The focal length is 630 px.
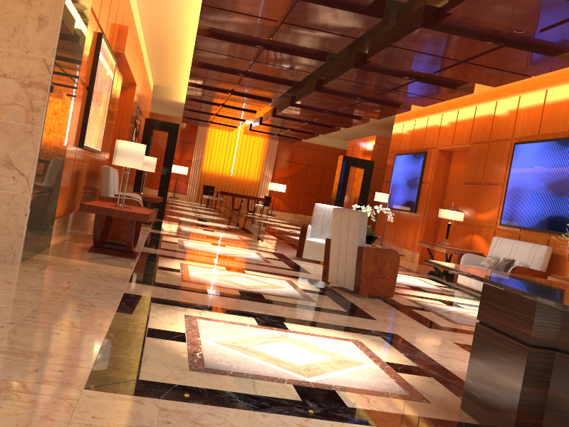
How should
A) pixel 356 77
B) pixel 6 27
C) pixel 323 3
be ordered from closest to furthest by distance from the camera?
pixel 6 27 → pixel 323 3 → pixel 356 77

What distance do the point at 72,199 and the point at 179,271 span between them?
7.37 ft

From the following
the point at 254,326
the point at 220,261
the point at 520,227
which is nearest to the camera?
the point at 254,326

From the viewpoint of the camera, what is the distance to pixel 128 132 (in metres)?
13.1

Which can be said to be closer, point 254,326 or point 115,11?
point 254,326

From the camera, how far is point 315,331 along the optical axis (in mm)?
4877

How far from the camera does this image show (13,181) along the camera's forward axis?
17.5 ft

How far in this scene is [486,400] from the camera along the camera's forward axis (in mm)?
3285

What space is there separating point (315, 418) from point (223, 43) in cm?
839

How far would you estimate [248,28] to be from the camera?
9.08 m

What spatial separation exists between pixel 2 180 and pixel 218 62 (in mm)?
7272

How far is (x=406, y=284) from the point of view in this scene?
9.53 m

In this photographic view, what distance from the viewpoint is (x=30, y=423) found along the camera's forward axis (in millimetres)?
2277

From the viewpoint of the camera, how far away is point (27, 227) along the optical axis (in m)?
5.39

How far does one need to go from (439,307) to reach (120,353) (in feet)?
16.7

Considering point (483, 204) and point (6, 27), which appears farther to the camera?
point (483, 204)

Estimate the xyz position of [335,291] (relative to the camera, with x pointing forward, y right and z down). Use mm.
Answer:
(7304, 587, 900)

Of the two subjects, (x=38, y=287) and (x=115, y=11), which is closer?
(x=38, y=287)

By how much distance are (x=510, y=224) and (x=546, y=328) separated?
811 cm

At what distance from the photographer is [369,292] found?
7190 mm

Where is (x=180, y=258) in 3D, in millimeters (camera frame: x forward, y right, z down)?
(7746, -1283, 553)

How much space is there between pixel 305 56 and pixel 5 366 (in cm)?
841

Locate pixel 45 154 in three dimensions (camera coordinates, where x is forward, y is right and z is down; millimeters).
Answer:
(5626, -2162, -536)
